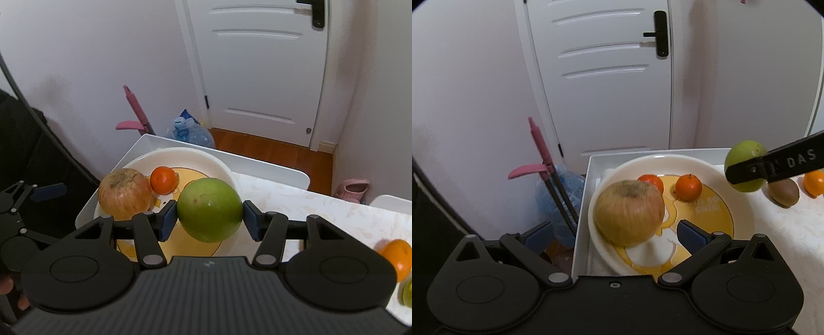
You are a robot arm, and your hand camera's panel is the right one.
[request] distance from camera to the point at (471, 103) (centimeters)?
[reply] 51.2
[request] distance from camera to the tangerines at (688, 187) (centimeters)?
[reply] 23.8
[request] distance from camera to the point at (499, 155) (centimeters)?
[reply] 70.9
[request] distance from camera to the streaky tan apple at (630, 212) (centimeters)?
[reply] 17.2
